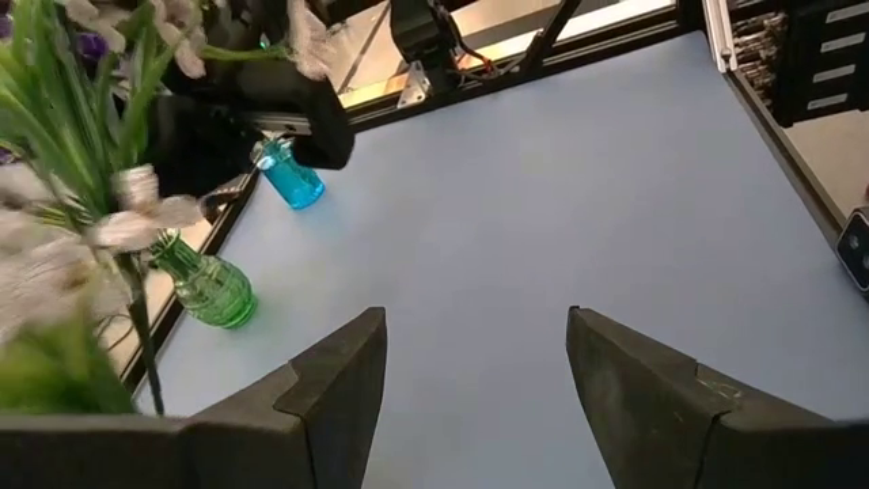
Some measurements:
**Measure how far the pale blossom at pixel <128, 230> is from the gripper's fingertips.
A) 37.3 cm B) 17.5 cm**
B

